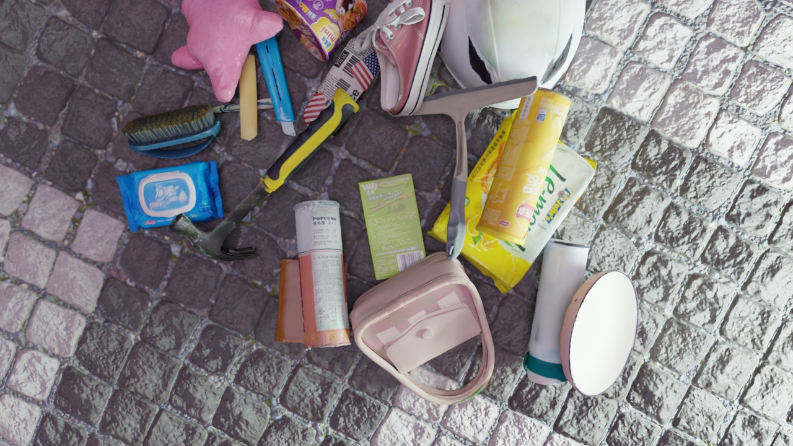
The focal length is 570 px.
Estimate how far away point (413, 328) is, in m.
0.827
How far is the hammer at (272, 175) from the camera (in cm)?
84.6
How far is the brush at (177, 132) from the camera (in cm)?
86.4
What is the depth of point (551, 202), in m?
0.832
